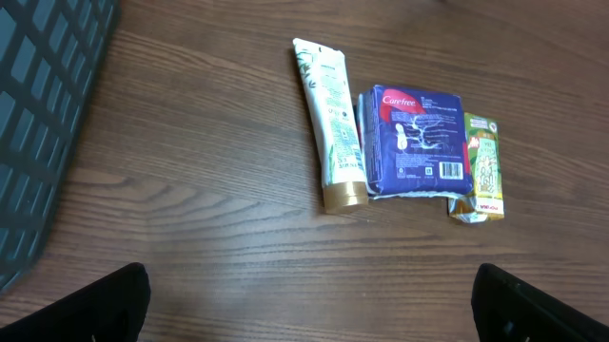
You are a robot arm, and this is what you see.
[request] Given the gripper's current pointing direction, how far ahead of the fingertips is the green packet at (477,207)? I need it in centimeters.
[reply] 24 cm
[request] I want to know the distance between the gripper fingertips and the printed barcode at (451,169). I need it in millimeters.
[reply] 306 mm
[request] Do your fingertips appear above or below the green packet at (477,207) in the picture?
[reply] below
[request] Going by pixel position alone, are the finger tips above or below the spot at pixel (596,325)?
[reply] above
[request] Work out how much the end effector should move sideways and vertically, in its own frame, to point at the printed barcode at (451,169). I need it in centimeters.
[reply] right 17 cm and down 8 cm
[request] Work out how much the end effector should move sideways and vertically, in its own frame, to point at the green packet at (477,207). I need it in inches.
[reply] right 8 in and down 5 in
